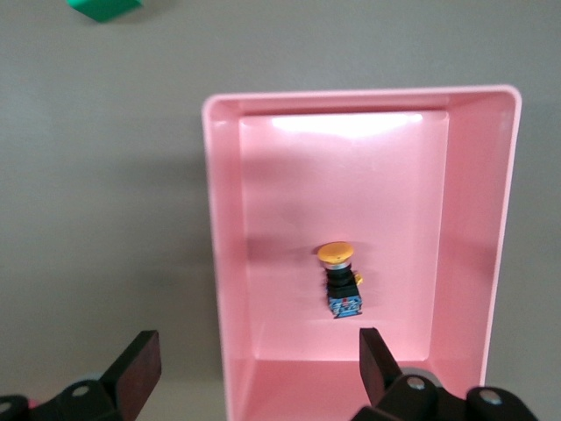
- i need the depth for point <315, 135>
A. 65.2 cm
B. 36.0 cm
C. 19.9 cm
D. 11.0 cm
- B
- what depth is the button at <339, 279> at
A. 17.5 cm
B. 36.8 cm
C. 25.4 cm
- B
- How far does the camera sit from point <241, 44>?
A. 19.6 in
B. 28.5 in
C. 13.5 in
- C
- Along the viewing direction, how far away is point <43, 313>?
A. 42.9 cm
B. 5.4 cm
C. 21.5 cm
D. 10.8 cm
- A
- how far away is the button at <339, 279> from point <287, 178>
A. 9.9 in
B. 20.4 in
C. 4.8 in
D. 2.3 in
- C
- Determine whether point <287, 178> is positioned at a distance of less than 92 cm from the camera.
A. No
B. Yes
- B
